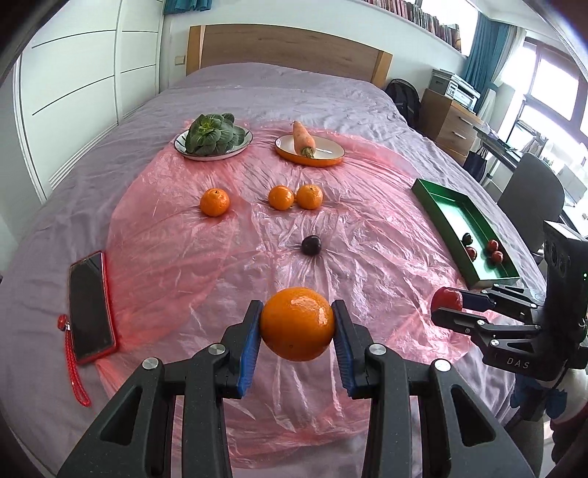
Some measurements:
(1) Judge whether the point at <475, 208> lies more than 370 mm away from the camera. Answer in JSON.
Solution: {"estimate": true}
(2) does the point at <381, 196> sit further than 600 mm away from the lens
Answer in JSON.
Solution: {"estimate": false}
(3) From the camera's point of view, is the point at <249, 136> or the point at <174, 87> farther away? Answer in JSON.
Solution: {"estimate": "point at <174, 87>"}
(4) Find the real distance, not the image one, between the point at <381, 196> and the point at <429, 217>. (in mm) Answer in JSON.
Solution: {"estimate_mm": 126}
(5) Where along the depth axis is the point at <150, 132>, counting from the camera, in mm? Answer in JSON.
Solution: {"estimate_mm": 476}
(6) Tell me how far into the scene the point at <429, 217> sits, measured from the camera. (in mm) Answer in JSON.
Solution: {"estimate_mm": 429}
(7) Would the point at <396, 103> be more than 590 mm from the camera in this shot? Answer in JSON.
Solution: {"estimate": true}
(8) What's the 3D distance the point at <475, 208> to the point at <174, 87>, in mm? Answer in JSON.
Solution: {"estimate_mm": 1481}
